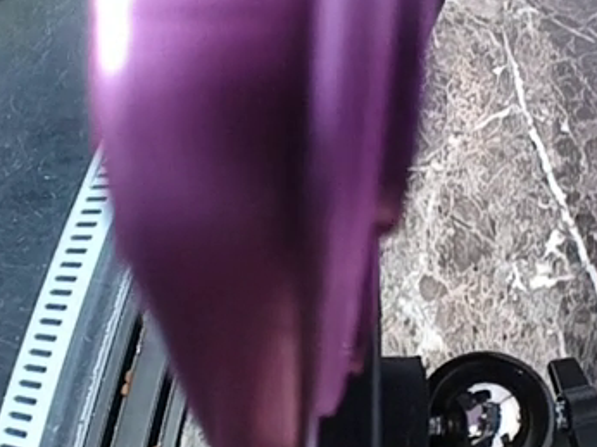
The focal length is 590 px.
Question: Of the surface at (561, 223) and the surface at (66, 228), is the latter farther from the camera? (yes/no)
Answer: Yes

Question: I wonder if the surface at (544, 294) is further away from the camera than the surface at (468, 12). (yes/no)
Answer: No

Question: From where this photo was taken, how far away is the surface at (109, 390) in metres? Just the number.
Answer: 0.330

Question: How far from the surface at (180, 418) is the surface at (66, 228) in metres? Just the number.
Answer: 0.171

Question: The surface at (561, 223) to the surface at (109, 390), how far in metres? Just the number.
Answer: 0.293

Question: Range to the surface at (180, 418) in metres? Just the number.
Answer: 0.316

